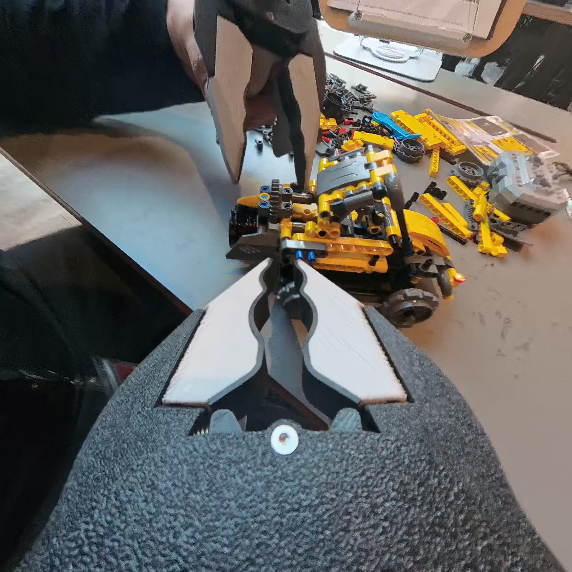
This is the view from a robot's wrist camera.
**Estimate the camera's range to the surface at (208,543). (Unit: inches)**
Depth: 1.5 in.

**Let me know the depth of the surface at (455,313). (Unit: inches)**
Somewhere near 8.2 in.

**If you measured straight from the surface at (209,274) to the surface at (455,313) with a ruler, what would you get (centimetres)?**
Close to 21.5 cm.

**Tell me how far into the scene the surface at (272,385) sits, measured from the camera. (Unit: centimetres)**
That's 17.3 cm.

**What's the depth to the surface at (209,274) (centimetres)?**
Somewhere near 20.7 cm.

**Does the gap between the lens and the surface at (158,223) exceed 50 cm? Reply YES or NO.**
NO

